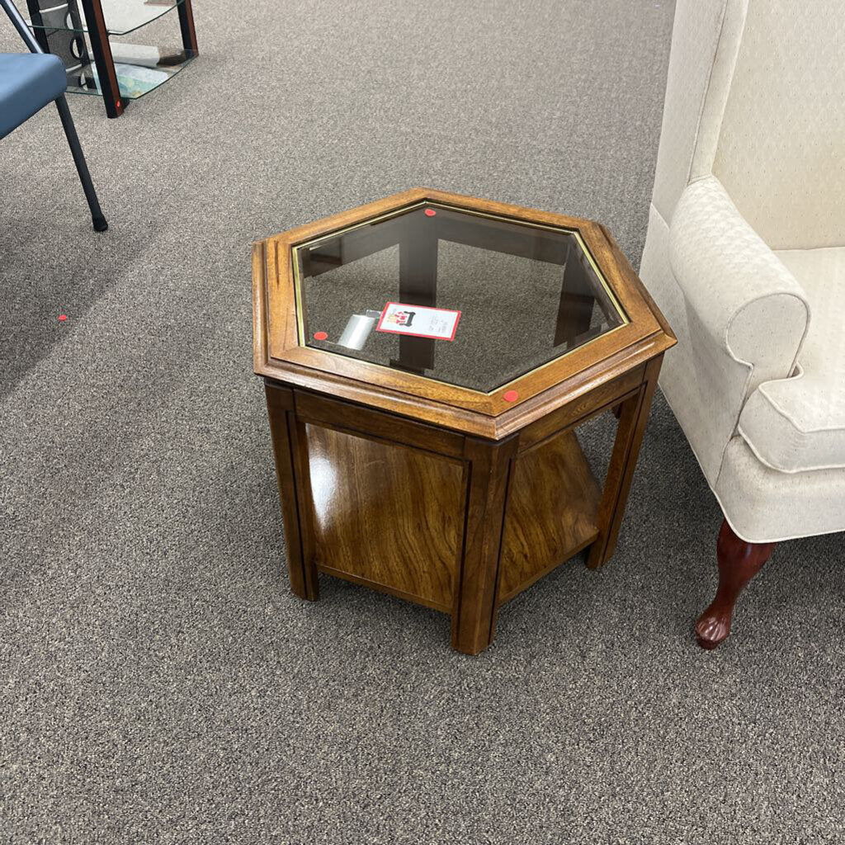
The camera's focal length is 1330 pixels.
Prompt: The ball and claw foot at x=729, y=583 from point x=733, y=261, distance, in m? No need to be exact. Reply in plain English.
Response: The distance separating the ball and claw foot at x=729, y=583 and point x=733, y=261 is roughly 0.5 meters.

Prompt: What is the distance between the camera and point x=759, y=682, in m? No need to be exact. Reply in plain English.
Response: Point x=759, y=682 sits 2.1 meters from the camera.

Prompt: Quick one: depth of the ball and claw foot at x=729, y=583, in m? No need to be exact. Reply in plain English.
Response: By my estimate, the ball and claw foot at x=729, y=583 is 2.1 meters from the camera.

